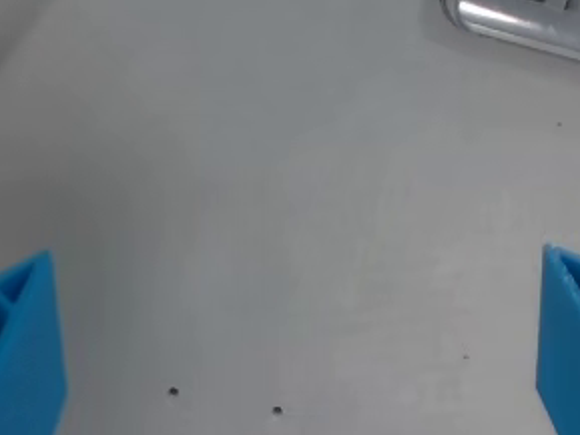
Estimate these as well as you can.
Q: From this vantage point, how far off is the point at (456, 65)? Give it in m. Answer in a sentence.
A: From the viewpoint of this photo, the point at (456, 65) is 0.364 m away.
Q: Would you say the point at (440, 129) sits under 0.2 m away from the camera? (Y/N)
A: N.
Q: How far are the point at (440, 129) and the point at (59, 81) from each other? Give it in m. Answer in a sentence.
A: The distance of the point at (440, 129) from the point at (59, 81) is about 0.116 m.
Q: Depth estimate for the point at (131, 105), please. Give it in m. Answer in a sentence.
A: The distance from the camera to the point at (131, 105) is 0.368 m.
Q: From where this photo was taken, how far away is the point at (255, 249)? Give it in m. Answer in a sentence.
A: The point at (255, 249) appears at a camera distance of 0.387 m.
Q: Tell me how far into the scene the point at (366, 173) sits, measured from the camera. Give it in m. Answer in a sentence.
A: Along the camera's viewing axis, the point at (366, 173) is 0.377 m out.
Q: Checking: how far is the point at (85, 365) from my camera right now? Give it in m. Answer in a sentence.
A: The distance from the camera to the point at (85, 365) is 0.404 m.
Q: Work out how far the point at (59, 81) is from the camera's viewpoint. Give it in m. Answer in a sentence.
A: The camera sees the point at (59, 81) at a depth of 0.365 m.
